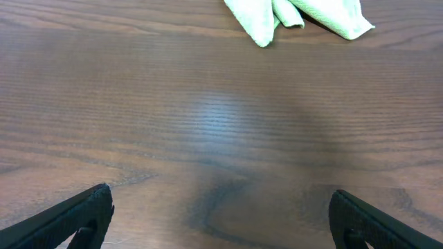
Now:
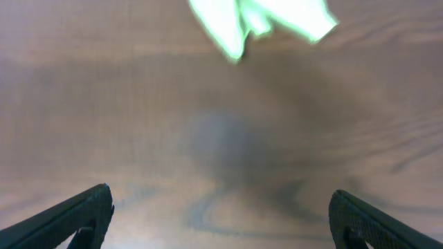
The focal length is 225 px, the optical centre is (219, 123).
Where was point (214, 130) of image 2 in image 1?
[232, 116]
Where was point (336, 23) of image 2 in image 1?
[373, 26]
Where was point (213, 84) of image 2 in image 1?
[235, 69]
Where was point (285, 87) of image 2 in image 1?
[316, 81]
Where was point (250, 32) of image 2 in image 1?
[280, 23]
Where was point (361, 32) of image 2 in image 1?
[400, 37]
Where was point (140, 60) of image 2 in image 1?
[157, 38]
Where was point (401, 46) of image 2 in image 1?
out of view
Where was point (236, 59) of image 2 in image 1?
[262, 47]
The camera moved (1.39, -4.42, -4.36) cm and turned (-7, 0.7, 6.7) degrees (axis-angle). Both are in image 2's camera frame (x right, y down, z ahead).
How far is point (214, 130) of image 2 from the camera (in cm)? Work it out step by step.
Match in image 1: (232, 116)
Lens distortion: small
Corrected for the turn = (232, 116) rotated by (7, -0.7, -6.7) degrees = (227, 87)
Disparity in y = 87 − 130 = -43 px
Pixels from centre = 87 − 123 = -36 px
Depth = (focal length × move down − pixels from centre × move ahead) ÷ disparity = (225 × (-4.42) − (-36) × (-4.36)) ÷ (-43) = (-994.5 − 156.96) ÷ (-43) = -1151.46 ÷ (-43) = 26.8 cm
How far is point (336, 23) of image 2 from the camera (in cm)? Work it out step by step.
Match in image 1: (373, 26)
Lens distortion: small
Corrected for the turn = (373, 26) rotated by (7, -0.7, -6.7) degrees = (365, -26)
Disparity in y = -26 − 23 = -49 px
Pixels from centre = -26 − 123 = -149 px
Depth = (focal length × move down − pixels from centre × move ahead) ÷ disparity = (225 × (-4.42) − (-149) × (-4.36)) ÷ (-49) = (-994.5 − 649.64) ÷ (-49) = -1644.14 ÷ (-49) = 33.6 cm
